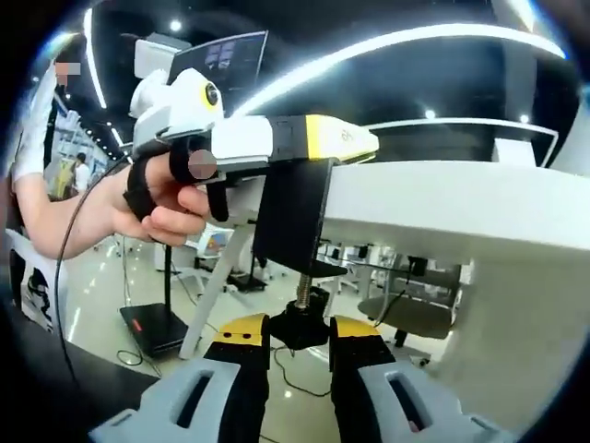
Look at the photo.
Q: hey which is further back, the black metal C-shaped clamp fixture at column 293, row 214 or the smooth white bench at column 442, row 208
A: black metal C-shaped clamp fixture
Q: Which is the more distant of the black lobed knob at column 299, row 326 and the surface at column 385, row 215?
A: black lobed knob at column 299, row 326
Q: From the camera, how far is the surface at column 171, row 341, in cm? Round it. Number only.
A: 64
Q: Does the surface at column 274, row 229 sit beyond the 19 cm mark from the camera? (yes/no)
A: No.
